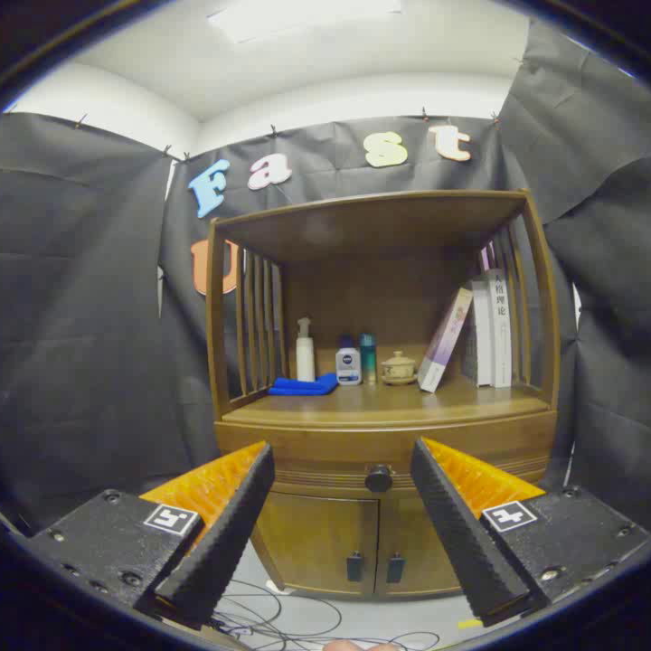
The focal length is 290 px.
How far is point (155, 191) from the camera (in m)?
1.102
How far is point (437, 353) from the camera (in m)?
0.552
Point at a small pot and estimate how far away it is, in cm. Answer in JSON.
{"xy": [397, 369], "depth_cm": 65.1}
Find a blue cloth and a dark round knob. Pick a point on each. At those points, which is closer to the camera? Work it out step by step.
Blue cloth: at (288, 387), depth ~ 63.0 cm
Dark round knob: at (377, 480), depth ~ 34.8 cm
Depths: 34.8 < 63.0
Answer: dark round knob
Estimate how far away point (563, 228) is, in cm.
82.0
